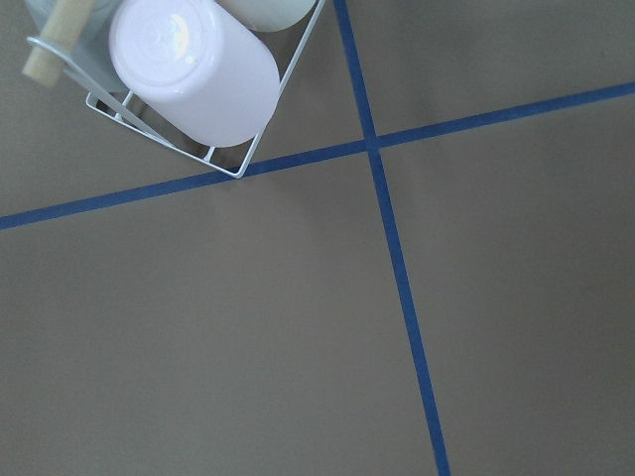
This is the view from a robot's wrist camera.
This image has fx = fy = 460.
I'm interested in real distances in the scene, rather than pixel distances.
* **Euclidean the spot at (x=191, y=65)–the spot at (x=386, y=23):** 22.4 centimetres
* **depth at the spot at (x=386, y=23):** 37.8 centimetres
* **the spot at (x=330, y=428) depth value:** 36.9 centimetres
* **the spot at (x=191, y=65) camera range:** 21.3 centimetres
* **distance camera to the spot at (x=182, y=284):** 37.1 centimetres
